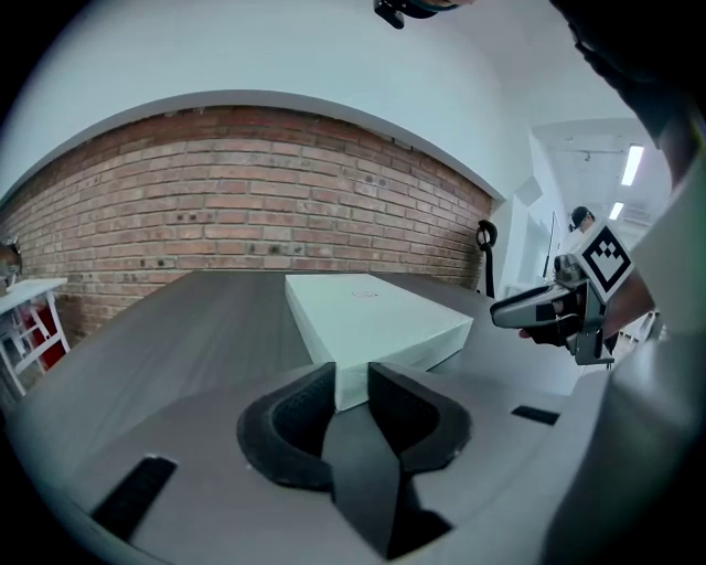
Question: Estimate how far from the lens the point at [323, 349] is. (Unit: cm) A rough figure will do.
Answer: Approx. 16 centimeters.

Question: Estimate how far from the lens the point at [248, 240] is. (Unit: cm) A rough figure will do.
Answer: Approx. 59 centimeters.

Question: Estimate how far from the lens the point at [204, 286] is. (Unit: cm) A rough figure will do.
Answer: Approx. 39 centimeters.

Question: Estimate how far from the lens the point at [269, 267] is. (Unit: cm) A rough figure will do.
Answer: Approx. 65 centimeters.

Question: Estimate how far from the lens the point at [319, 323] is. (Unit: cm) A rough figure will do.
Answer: Approx. 19 centimeters.

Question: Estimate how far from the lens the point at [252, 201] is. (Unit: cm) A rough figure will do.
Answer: Approx. 55 centimeters.

